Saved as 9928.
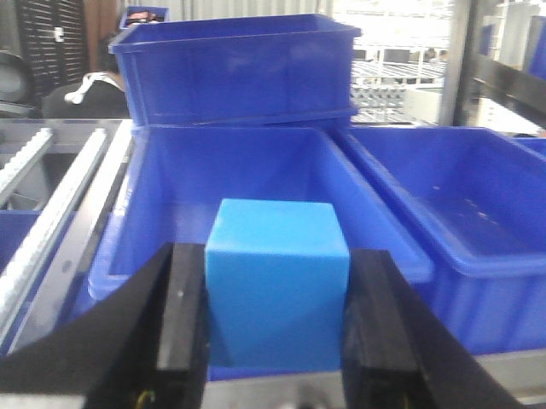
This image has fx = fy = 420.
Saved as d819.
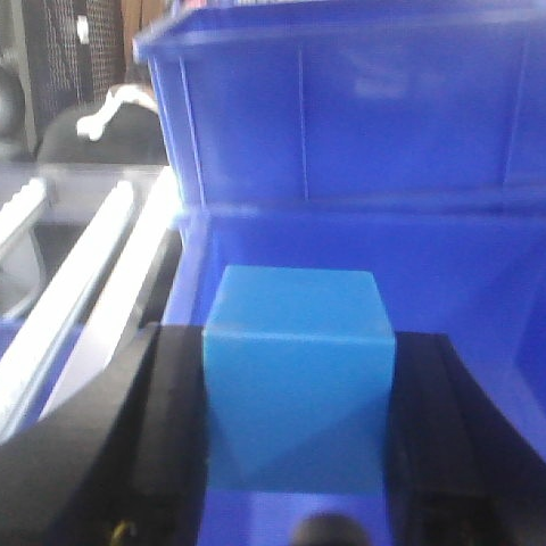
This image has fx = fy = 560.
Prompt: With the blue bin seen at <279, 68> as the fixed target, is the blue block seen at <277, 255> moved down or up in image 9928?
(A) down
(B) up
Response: (B)

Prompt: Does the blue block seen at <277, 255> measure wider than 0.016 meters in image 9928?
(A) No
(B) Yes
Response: (B)

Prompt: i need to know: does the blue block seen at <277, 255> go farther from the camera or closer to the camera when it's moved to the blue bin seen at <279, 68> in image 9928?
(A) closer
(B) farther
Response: (B)

